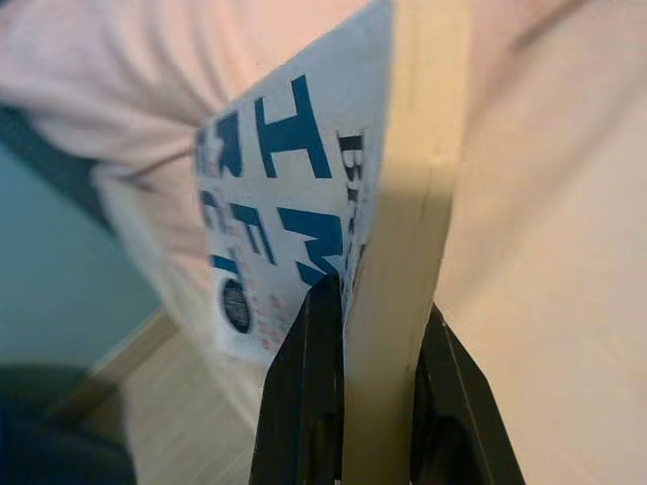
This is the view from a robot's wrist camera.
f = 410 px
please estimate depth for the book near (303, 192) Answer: 10.8 cm
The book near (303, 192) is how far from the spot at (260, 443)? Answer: 6.4 cm
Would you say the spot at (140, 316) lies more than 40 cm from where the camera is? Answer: yes
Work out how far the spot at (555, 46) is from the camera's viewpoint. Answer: 24.0 cm
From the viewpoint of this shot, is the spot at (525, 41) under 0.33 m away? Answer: yes
